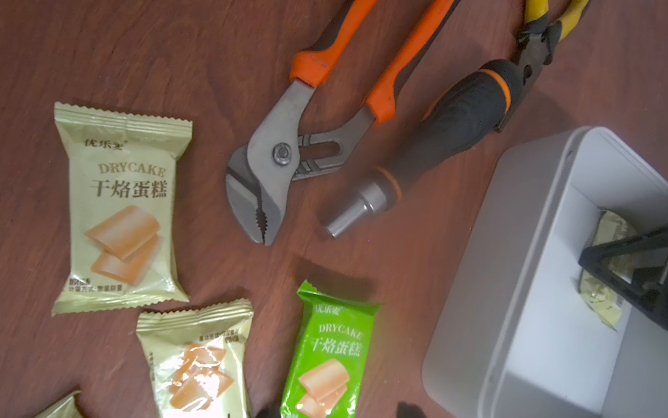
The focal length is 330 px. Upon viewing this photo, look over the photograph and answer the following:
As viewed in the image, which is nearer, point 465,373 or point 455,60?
point 465,373

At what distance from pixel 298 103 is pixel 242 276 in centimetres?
9.3

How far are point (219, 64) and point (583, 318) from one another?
0.315 meters

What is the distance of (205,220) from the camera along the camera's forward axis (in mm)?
176

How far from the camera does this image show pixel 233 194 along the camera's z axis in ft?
0.562

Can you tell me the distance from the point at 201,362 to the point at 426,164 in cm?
15.4

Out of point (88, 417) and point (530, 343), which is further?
point (530, 343)

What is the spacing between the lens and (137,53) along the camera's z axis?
170mm

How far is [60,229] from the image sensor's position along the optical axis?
0.156m

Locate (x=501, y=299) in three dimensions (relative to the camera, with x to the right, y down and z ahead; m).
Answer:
(0.095, 0.049, 0.183)

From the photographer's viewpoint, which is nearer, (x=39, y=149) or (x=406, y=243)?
(x=39, y=149)

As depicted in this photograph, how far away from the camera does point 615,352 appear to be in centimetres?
26.8

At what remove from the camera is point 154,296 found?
0.505ft

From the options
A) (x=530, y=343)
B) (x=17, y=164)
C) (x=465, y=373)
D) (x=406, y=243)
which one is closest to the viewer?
(x=17, y=164)

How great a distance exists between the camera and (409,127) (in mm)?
217

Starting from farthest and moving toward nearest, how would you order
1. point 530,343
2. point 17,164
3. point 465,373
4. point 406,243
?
point 530,343
point 406,243
point 465,373
point 17,164

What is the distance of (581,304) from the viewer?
0.850 feet

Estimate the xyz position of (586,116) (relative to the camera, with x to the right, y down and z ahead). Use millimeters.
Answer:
(213, -72, 277)

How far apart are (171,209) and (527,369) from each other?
261mm

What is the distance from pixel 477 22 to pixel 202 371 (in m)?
0.271

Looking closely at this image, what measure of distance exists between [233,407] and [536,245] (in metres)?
0.181

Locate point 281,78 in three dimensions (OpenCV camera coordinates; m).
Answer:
(-0.029, -0.068, 0.192)

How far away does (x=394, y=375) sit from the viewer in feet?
0.679
